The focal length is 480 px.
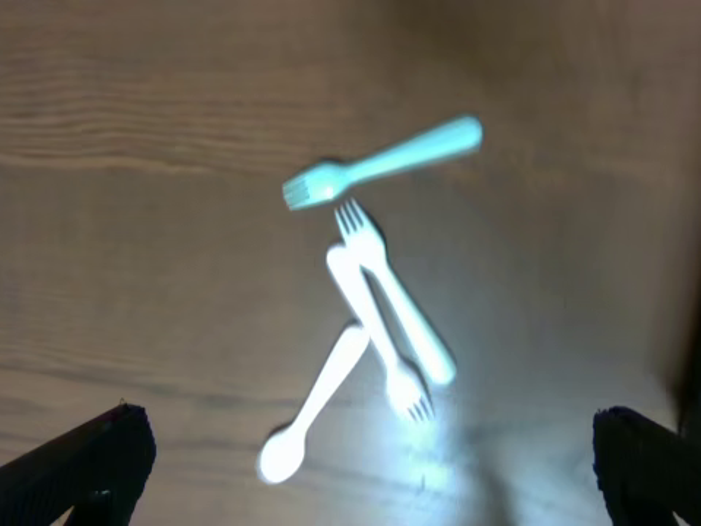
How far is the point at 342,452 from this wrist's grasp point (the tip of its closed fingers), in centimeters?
32.7

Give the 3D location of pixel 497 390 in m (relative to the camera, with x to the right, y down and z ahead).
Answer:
(0.115, 0.100, 0.366)

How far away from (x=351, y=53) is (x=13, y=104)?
308 mm

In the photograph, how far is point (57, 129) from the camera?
42.2 centimetres

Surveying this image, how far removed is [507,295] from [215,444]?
0.924ft

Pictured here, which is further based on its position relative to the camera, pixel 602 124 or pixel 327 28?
pixel 327 28

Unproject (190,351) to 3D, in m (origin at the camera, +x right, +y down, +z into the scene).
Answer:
(-0.139, 0.077, 0.417)

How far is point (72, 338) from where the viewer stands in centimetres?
44.0

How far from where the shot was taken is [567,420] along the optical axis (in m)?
0.357

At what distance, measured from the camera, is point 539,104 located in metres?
0.340

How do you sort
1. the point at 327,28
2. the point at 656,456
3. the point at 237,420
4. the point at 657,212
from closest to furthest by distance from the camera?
the point at 656,456, the point at 657,212, the point at 327,28, the point at 237,420

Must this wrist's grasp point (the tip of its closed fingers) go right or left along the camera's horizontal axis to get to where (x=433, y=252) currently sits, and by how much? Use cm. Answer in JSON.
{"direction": "right", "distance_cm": 6.2}

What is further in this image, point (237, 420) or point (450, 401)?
point (237, 420)

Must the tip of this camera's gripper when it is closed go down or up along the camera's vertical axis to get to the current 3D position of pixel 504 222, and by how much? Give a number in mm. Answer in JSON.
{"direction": "up", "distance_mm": 64}

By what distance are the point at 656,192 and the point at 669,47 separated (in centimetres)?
10.0

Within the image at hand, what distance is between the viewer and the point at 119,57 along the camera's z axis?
40.4cm

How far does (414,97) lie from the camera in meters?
0.357

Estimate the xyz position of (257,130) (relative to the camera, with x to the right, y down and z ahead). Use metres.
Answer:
(-0.074, -0.107, 0.385)

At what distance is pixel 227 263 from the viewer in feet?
1.318

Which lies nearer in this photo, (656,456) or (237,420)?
(656,456)

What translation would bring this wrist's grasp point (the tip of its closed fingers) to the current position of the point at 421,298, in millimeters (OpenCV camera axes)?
(54, -6, 276)

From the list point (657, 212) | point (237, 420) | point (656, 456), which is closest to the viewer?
point (656, 456)

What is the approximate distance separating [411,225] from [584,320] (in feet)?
0.487

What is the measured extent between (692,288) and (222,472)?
0.407 m

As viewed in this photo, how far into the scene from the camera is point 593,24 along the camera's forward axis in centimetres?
32.7

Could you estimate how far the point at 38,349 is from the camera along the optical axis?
17.66 inches

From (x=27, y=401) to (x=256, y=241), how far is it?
281 millimetres
